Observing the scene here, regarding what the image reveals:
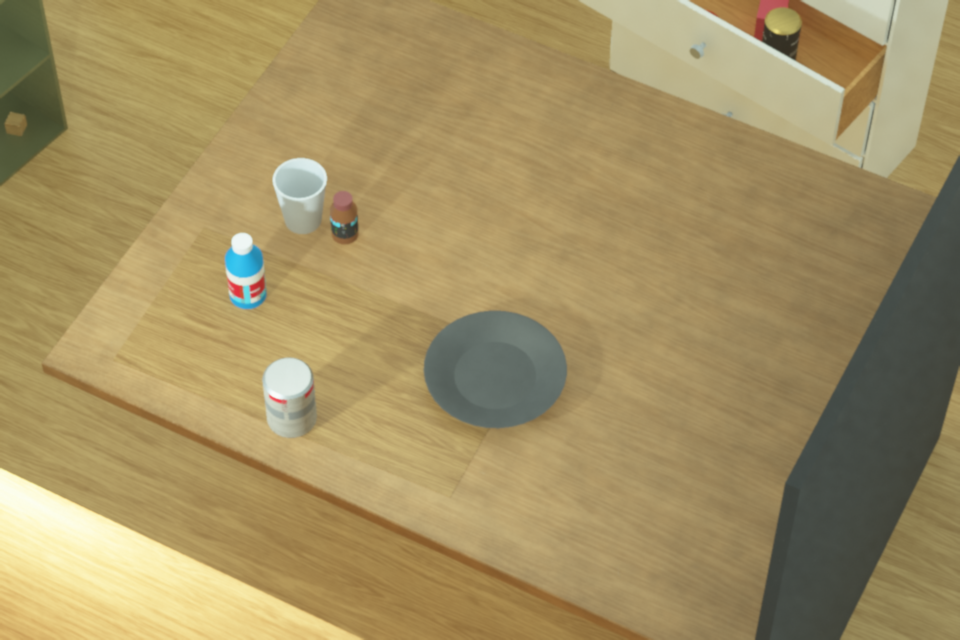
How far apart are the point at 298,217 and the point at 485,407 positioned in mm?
438

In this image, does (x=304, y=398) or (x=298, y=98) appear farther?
(x=298, y=98)

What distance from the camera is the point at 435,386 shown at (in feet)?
12.202

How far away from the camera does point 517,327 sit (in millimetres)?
3787

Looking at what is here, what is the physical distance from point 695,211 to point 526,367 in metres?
0.408

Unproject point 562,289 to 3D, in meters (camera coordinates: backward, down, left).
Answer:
(-3.849, -0.047, -0.128)

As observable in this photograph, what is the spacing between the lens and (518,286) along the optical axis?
385.2cm

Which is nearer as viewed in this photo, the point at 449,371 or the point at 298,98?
the point at 449,371

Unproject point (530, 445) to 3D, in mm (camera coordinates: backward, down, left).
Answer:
(-3680, 186, -75)

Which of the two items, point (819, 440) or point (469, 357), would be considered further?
point (469, 357)

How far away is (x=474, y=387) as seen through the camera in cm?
373.4

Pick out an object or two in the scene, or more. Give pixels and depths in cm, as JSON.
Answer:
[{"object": "bottle", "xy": [344, 218], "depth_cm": 384.7}, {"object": "cup", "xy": [301, 194], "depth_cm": 392.2}]

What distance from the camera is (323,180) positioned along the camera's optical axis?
386.0 cm

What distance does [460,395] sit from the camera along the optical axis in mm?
3724

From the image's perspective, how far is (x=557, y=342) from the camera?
12.343 ft

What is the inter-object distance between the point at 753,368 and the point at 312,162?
75.3cm

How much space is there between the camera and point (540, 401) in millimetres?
3708

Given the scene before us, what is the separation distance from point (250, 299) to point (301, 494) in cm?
66.8
